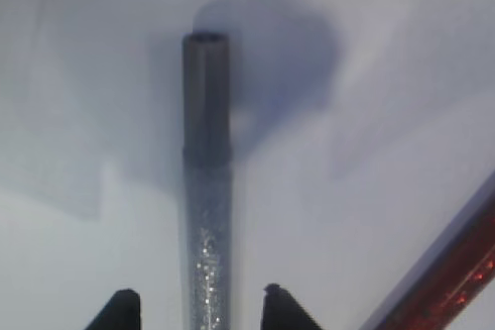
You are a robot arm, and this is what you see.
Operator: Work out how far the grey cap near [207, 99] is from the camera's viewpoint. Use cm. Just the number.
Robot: 13.1
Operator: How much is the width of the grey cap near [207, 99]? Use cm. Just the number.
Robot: 1.2
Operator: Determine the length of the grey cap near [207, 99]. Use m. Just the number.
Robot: 0.035
